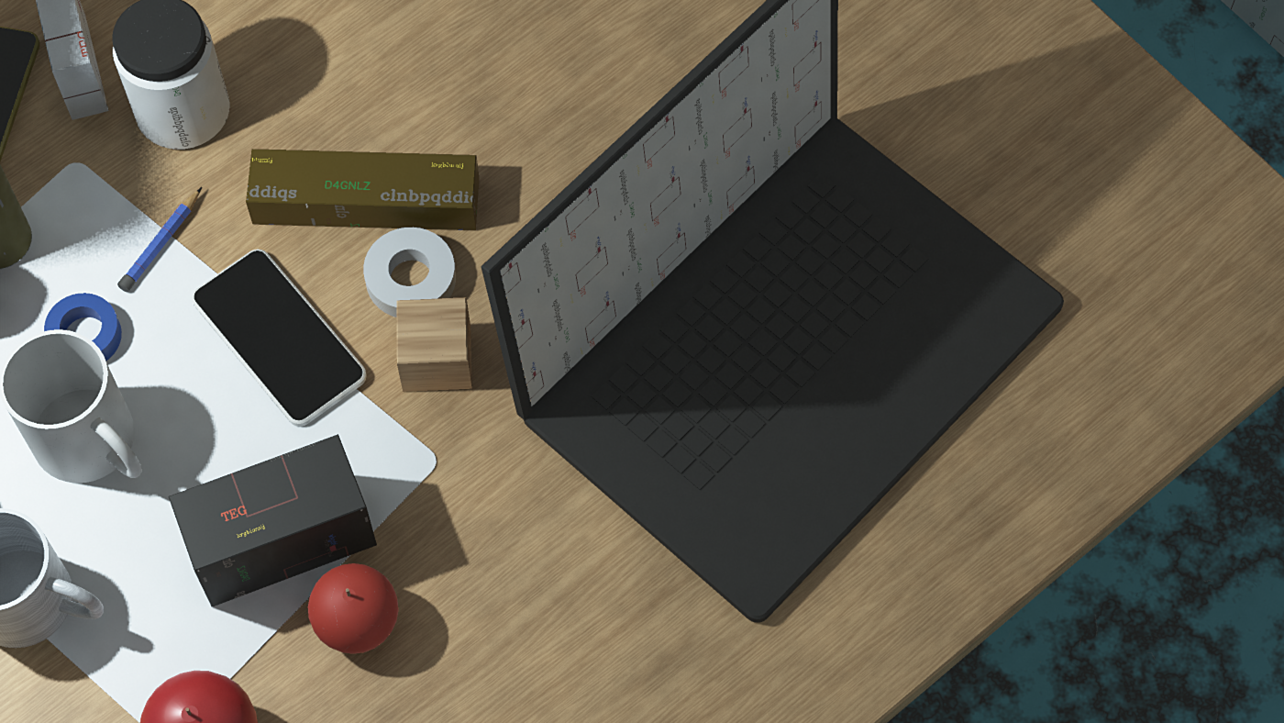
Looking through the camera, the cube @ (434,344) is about 1.83 meters away.
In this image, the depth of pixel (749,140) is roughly 1.86 meters.
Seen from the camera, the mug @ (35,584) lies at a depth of 1.72 meters.
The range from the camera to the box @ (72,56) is 1.91 meters.
